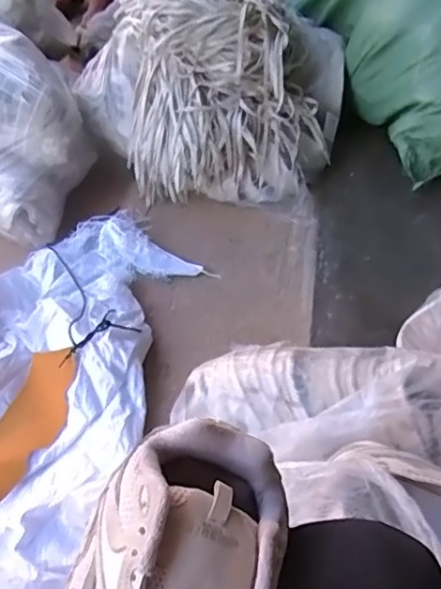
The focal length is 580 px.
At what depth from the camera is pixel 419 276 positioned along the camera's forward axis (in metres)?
1.015

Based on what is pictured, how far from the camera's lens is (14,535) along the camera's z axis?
0.745 metres

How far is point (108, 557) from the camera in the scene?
30.1cm

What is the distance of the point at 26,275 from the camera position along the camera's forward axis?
109.9 centimetres

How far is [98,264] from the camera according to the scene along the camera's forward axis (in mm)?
1082

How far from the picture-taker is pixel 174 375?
0.928m

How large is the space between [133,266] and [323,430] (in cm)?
53.1

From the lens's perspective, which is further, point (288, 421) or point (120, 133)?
point (120, 133)

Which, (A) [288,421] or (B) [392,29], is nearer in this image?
(A) [288,421]

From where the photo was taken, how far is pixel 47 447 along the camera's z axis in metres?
0.835

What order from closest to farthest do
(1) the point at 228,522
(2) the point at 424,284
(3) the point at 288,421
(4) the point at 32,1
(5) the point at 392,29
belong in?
1. (1) the point at 228,522
2. (3) the point at 288,421
3. (2) the point at 424,284
4. (5) the point at 392,29
5. (4) the point at 32,1

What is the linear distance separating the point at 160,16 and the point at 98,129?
0.253m

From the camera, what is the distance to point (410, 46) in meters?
1.112

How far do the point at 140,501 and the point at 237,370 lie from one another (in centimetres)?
48.4

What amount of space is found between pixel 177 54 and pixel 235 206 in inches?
11.96

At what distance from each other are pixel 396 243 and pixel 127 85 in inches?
24.21

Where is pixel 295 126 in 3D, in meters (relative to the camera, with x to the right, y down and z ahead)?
(0.147, -0.329, 1.175)

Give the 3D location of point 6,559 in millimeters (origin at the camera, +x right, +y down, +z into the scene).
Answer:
(-273, 337, 715)

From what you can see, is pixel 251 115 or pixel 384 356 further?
pixel 251 115

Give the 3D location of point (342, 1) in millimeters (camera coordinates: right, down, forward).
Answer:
(266, -634, 1317)

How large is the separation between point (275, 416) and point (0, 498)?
40.0 centimetres

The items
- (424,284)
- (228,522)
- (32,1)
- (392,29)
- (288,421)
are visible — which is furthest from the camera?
(32,1)

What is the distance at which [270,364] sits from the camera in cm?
76.5
